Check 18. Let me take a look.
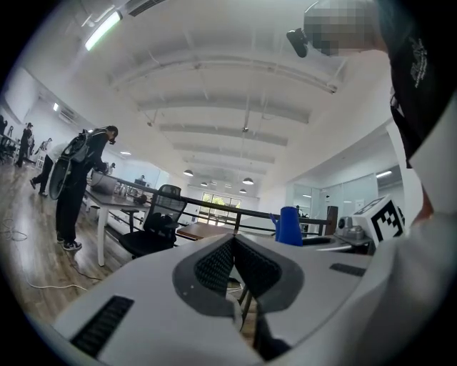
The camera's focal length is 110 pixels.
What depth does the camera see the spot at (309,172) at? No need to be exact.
~2.3 metres
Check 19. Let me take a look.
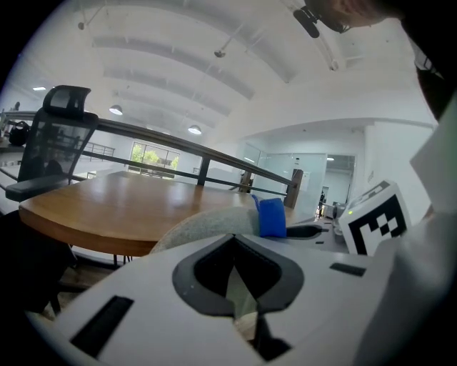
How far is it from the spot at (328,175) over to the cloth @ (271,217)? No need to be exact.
~7.2 metres
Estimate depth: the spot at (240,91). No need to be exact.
~2.8 metres
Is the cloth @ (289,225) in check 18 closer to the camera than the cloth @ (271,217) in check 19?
yes
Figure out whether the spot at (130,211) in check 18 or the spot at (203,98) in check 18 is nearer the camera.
the spot at (130,211) in check 18
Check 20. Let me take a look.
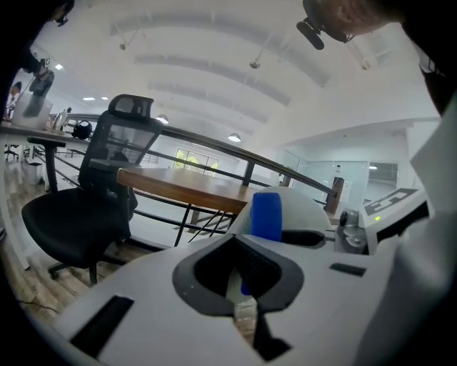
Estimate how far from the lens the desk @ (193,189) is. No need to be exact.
~0.2 metres
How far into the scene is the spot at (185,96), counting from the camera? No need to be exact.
~3.4 metres
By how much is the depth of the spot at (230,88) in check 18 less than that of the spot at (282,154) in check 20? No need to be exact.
1.5 metres
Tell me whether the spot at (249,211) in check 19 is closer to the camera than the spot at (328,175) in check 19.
yes
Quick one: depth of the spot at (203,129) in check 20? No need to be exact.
~5.5 metres
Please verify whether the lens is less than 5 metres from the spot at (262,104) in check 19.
yes
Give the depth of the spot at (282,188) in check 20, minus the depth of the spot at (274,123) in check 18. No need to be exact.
-2.7 metres
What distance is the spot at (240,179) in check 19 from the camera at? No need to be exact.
~2.9 metres
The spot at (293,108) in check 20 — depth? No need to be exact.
~2.6 metres
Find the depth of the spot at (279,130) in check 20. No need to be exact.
~3.2 metres
